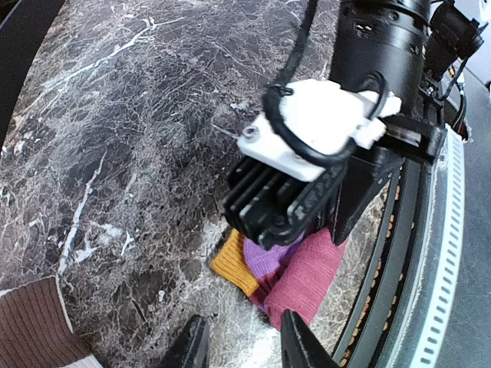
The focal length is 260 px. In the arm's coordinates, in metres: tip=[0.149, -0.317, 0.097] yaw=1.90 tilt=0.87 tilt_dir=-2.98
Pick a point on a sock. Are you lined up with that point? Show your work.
Sock: pixel (301, 290)
Where the gripper would land, going straight down: (219, 312)
Error right in the image ≈ 0.047 m
Error up in the image ≈ 0.013 m
Image right, in the arm's axes = (cos(yaw), sin(yaw)) = (cos(1.90), sin(1.90)) = (-0.323, 0.946)
Image up, in the arm's axes = (-sin(yaw), cos(yaw)) = (-0.946, -0.323)
Move = error right × image right + error up × image up = 0.047 × (-0.323, 0.946) + 0.013 × (-0.946, -0.323) = (-0.027, 0.040) m
Goal = tip + move = (0.149, -0.317) + (-0.027, 0.040) = (0.122, -0.277) m
Length of the move = √((-0.027)² + 0.040²) = 0.048 m
Lined up (within 0.02 m)? 0.048 ≥ 0.02, so no
